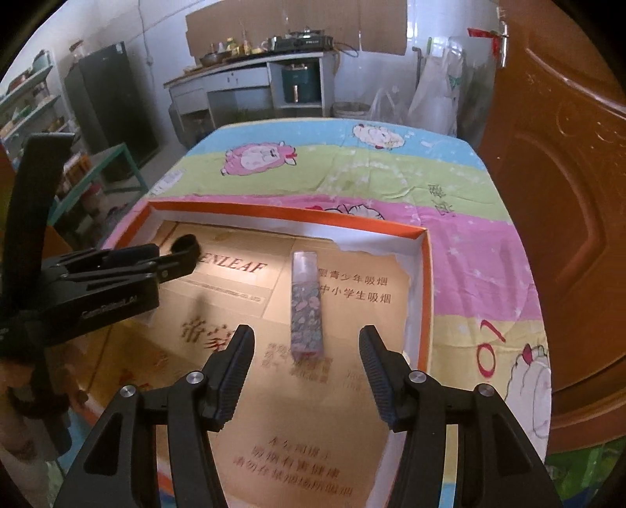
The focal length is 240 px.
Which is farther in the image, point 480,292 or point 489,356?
point 480,292

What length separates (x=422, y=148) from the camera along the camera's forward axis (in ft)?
1.065

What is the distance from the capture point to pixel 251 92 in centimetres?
145.4

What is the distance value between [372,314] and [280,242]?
0.103 m

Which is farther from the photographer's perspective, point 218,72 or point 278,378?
point 218,72

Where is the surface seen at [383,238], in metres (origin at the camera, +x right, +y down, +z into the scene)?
(0.061, -0.024, 0.190)

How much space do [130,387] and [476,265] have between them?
261mm

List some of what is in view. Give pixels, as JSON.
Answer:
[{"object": "slim floral-patterned clear-topped rectangular bottle", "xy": [306, 303]}]

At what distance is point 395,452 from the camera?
0.346 feet

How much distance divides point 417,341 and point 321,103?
5.166 ft

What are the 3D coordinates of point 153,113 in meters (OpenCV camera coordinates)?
(-1.704, -1.702, 1.832)

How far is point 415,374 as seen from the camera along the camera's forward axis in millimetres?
77

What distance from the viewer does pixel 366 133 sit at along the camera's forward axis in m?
0.358

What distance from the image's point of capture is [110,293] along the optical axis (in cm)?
8.9

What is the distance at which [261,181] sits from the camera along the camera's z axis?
0.288m

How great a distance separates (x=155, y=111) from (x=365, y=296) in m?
2.942

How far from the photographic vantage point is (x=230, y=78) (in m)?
1.139

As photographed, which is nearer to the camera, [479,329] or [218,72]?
[479,329]
